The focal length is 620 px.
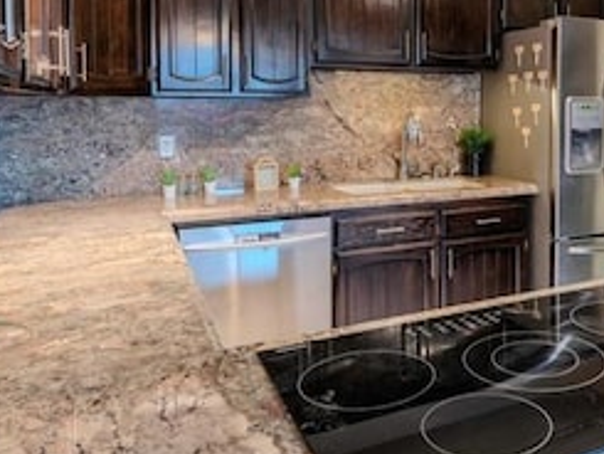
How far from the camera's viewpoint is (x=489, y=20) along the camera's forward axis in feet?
11.0

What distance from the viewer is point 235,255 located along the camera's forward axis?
2.94m

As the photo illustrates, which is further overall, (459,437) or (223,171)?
(223,171)

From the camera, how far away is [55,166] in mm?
3358

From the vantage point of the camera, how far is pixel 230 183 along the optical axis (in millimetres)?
3533

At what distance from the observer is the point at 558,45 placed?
286cm

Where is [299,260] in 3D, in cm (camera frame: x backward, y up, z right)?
(-301, -14, 3)

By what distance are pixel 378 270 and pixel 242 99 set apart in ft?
3.91

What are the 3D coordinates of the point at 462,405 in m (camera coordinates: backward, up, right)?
(-0.98, -0.27, 0.25)

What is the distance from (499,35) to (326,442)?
3.06m

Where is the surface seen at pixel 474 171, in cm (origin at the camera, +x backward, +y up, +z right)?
(-365, 33, 105)

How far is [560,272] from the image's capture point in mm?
3100

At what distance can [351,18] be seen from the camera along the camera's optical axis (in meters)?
3.25

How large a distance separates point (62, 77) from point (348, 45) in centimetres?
138

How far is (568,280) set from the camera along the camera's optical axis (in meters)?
3.12

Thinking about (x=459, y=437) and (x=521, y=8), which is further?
(x=521, y=8)

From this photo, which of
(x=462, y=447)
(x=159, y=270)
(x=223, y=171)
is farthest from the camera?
(x=223, y=171)

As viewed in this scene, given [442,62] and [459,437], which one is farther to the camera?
[442,62]

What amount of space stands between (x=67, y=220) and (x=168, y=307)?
1.37m

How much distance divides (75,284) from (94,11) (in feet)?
4.97

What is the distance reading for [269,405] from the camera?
39.9 inches

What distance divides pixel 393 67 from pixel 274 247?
1175mm

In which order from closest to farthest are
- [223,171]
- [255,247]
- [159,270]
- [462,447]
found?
[462,447]
[159,270]
[255,247]
[223,171]
